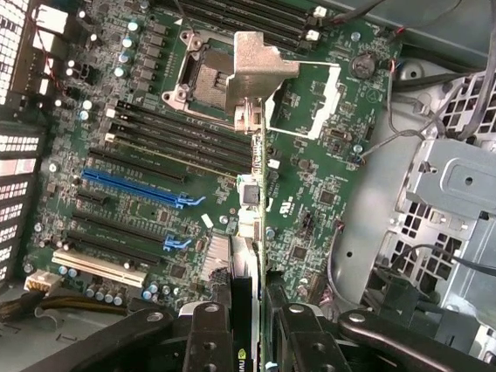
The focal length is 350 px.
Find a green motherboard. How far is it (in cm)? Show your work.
Location: (167, 144)
Endpoints: (56, 107), (355, 185)
Size in pixels = sqrt((355 - 56)^2 + (185 - 107)^2) = 309 px
Physical size ≈ 28.6 cm
Distance from the camera = focal length * physical size / size in pixels = 350 * 28.6 / 309 = 32.4 cm
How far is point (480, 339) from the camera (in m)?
0.25
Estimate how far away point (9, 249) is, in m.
0.31
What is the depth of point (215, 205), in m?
0.32
